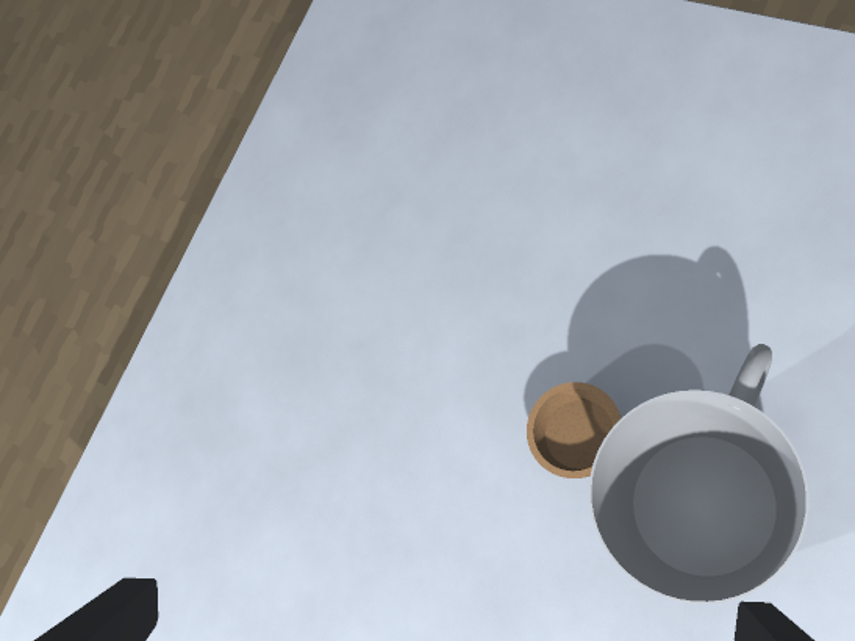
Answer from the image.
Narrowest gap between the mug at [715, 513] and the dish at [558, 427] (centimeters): 1.0 centimetres
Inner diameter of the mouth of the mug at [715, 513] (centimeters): 9.0 centimetres
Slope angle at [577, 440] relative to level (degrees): 0 deg
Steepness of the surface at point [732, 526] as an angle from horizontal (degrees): 0 deg
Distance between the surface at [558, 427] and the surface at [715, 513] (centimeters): 9.8 centimetres
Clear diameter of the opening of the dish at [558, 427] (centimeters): 4.6 centimetres
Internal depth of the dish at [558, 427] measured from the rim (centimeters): 1.7 centimetres
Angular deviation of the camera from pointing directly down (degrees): 28 deg
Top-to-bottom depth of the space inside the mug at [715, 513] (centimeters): 8.6 centimetres
